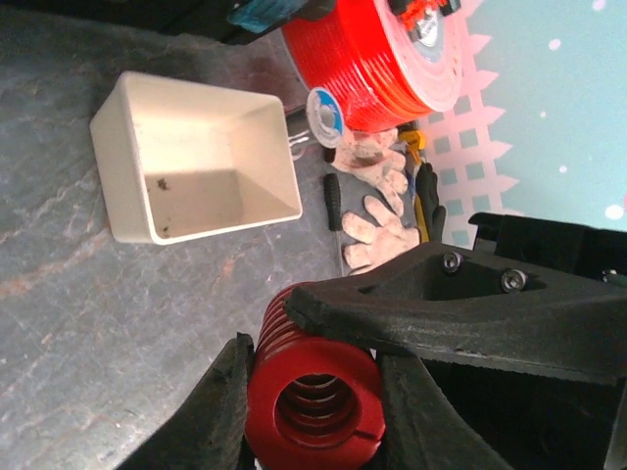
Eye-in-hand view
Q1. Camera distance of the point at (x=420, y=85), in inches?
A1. approx. 18.4 in

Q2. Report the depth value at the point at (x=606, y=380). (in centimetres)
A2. approx. 8.2 cm

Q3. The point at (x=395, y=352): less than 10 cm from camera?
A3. yes

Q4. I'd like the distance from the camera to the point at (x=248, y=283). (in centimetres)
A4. approx. 37.5 cm

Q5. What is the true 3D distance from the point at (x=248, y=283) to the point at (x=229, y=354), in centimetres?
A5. approx. 29.7 cm

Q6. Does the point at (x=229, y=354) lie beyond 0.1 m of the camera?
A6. no

